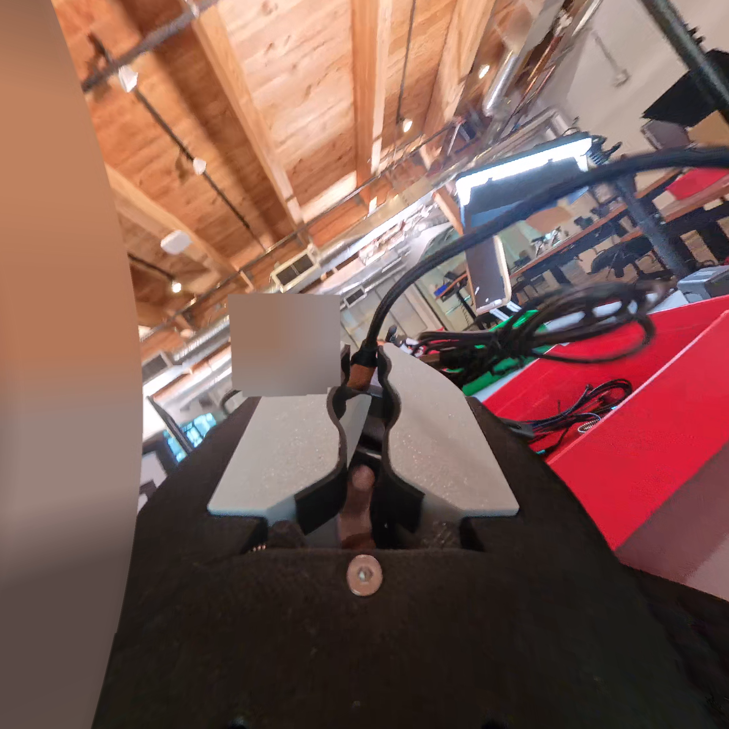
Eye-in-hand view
**How far from the camera would you say the grey box @ x=706, y=282 is?**
46.9 cm

**Would you say the spot at x=223, y=260 or the red bin @ x=639, y=434 is farther from the camera?**
the spot at x=223, y=260

**Measure the red bin @ x=639, y=434 to the grey box @ x=706, y=282, straight line.**
40.1 cm

**the spot at x=232, y=16 or the spot at x=390, y=483 nearer to camera**
the spot at x=390, y=483

**Depth difference? the spot at x=331, y=72 vs. the spot at x=720, y=362.**
265.8 cm

**how about the spot at x=652, y=164, is it farther than 6 cm from the camera
Answer yes or no.**
yes

